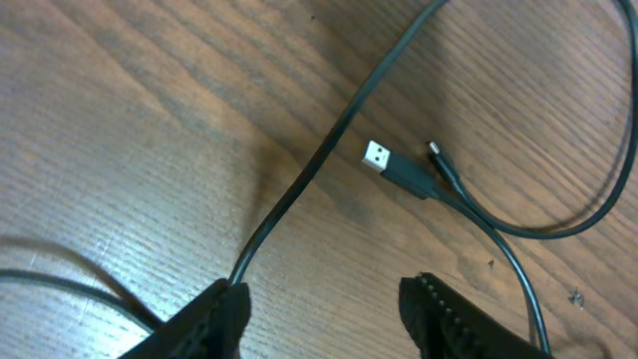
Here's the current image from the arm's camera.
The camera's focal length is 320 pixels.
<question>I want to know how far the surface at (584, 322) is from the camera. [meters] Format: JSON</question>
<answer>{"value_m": 0.208}</answer>
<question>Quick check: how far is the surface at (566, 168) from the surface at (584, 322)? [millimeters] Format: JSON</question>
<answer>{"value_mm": 102}</answer>
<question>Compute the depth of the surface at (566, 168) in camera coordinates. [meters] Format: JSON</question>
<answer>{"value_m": 0.200}</answer>
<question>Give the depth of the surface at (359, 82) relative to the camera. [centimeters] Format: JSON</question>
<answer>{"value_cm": 16.6}</answer>
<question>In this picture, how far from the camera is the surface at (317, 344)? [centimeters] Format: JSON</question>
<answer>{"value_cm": 16.5}</answer>
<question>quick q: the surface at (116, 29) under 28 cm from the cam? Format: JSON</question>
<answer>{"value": true}</answer>
